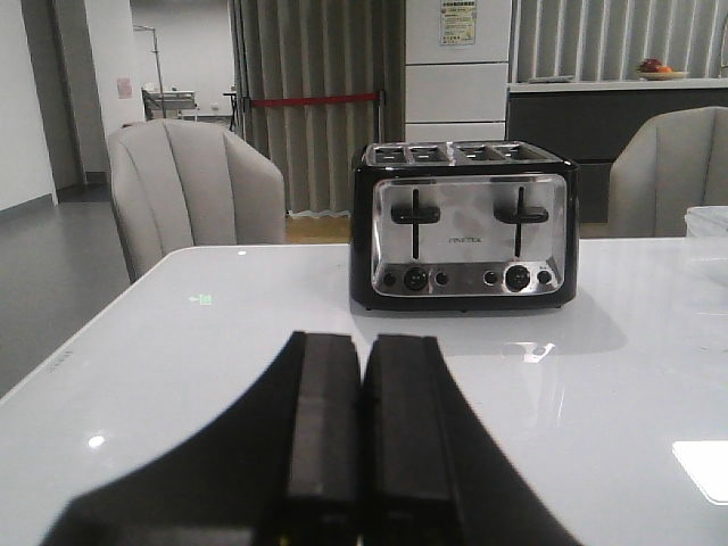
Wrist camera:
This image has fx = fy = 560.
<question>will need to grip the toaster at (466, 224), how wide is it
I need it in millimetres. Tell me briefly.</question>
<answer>251 mm, roughly.</answer>
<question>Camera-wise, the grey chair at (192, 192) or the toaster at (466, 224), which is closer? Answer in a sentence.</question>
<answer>The toaster is closer.</answer>
